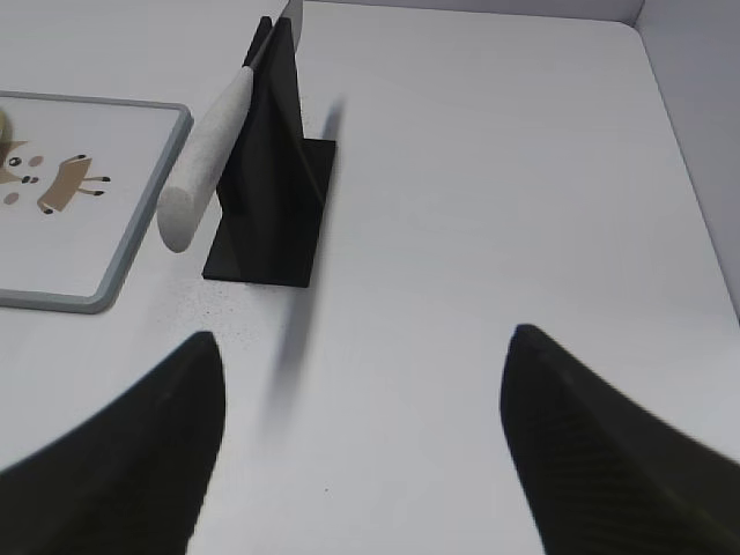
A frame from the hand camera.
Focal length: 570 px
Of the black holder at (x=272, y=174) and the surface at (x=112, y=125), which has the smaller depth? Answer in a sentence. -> Of the black holder at (x=272, y=174) and the surface at (x=112, y=125), the one in front from the camera's view is the black holder at (x=272, y=174).
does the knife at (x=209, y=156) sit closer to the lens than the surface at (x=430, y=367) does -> yes
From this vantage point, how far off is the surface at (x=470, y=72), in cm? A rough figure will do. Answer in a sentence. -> The surface at (x=470, y=72) is at a depth of 58 cm.
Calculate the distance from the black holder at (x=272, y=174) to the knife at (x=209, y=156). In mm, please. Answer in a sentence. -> Between the black holder at (x=272, y=174) and the knife at (x=209, y=156), the distance is 112 mm.
